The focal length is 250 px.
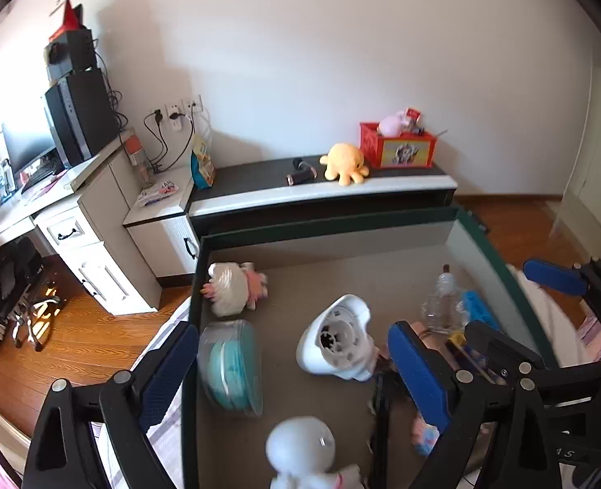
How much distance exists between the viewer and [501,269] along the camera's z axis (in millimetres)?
188

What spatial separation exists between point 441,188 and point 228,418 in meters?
1.159

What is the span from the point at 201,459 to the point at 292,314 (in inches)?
5.82

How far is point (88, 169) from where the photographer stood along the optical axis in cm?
63.3

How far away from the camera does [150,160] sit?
1.048 meters

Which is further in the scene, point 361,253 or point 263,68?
point 263,68

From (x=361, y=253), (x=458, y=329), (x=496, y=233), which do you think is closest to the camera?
(x=458, y=329)

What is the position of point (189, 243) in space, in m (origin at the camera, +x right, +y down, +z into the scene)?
(-0.464, -0.009, 0.987)

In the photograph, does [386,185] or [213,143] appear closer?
[386,185]

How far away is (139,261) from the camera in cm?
97.0

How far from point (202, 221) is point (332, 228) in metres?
0.831

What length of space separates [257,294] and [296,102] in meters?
1.073

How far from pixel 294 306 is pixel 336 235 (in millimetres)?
80

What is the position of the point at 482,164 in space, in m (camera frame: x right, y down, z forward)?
(1.295, -0.575, 1.387)

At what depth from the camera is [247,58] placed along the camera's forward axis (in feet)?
2.821

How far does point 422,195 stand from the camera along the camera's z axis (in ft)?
3.418

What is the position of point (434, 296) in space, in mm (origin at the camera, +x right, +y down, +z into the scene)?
(129, 48, 214)

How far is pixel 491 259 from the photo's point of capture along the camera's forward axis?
0.666 feet

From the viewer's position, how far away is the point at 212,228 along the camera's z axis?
0.985 m

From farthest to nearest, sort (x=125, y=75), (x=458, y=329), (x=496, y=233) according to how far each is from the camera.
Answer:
1. (x=496, y=233)
2. (x=125, y=75)
3. (x=458, y=329)

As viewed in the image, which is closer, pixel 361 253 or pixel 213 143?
pixel 361 253

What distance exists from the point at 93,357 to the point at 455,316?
4.667 feet

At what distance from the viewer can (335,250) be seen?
0.854 feet
